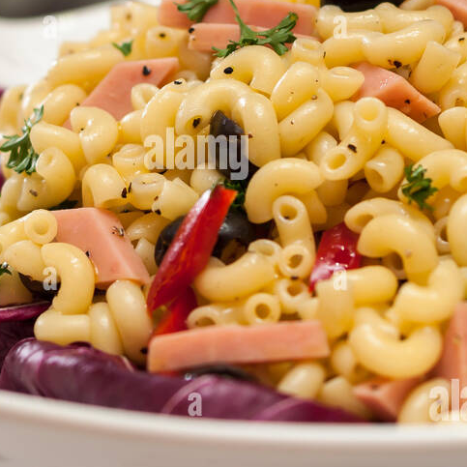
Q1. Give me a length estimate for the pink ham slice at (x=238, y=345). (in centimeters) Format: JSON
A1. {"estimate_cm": 4.5}

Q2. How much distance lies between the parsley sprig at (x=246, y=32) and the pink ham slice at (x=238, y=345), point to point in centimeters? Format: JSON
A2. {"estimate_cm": 11.3}

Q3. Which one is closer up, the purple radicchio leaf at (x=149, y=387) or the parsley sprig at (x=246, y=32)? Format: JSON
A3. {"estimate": "purple radicchio leaf"}

